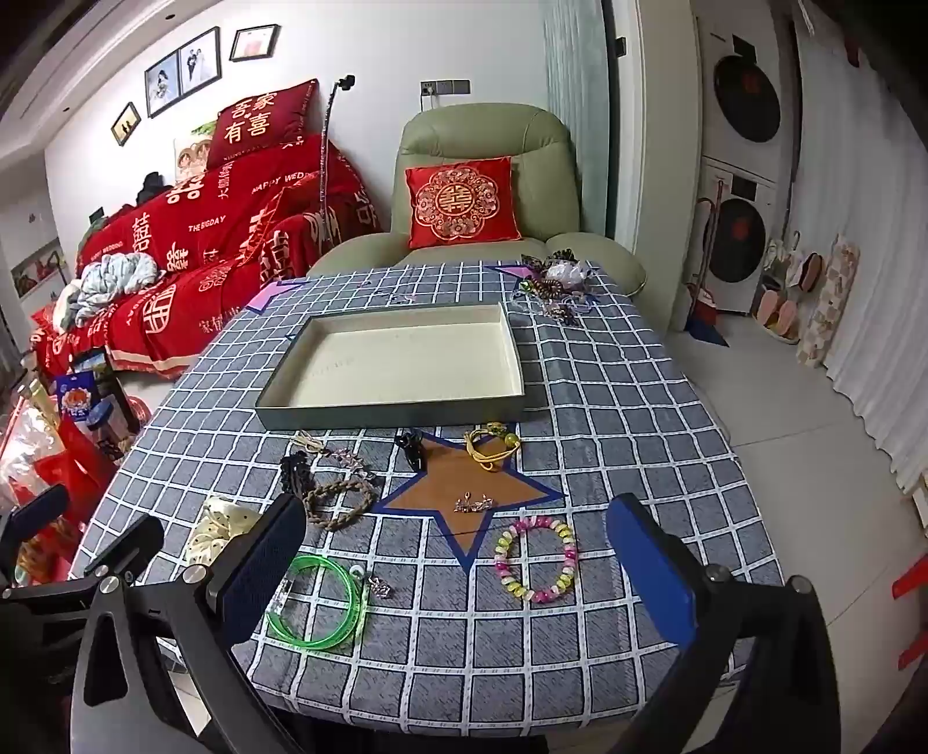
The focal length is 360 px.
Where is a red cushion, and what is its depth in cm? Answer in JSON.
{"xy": [462, 202], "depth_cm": 114.4}
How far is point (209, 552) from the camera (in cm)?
22.7
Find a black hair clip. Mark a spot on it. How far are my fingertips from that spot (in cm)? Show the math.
Where the fingertips would meet: pixel (457, 494), depth ~ 12.9 cm
Black hair clip: pixel (410, 441), depth ~ 32.0 cm
Ahead = object depth - fingertip depth = 32.0 - 12.9 = 19.1 cm
Right of the fingertips ~ -4.1 cm
Down from the fingertips ~ 0.4 cm
Total distance = sqrt(ahead**2 + right**2 + down**2) = sqrt(19.1**2 + (-4.1)**2 + 0.4**2) = 19.5 cm
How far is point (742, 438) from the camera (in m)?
0.992
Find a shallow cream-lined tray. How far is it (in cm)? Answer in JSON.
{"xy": [430, 365], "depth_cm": 43.9}
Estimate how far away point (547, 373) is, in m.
0.416
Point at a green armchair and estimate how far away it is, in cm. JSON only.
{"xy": [529, 134], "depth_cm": 116.4}
